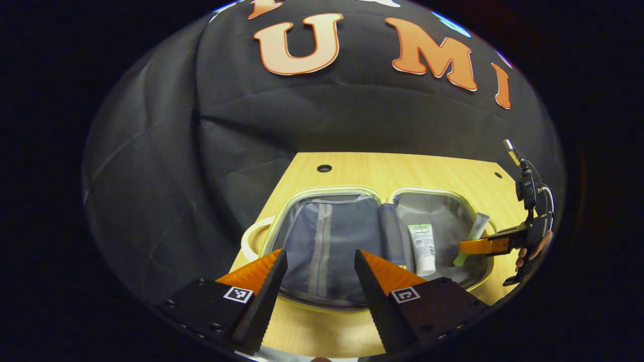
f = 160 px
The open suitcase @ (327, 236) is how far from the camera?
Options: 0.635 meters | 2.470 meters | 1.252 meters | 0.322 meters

0.322 meters

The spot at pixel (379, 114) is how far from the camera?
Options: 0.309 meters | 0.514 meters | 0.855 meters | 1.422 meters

0.514 meters

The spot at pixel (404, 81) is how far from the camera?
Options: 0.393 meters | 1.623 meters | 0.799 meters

0.393 meters

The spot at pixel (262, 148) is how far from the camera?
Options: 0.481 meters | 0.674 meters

0.674 meters

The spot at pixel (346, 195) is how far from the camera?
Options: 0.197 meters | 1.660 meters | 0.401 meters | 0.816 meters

0.401 meters

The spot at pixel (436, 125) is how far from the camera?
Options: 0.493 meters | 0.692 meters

0.493 meters

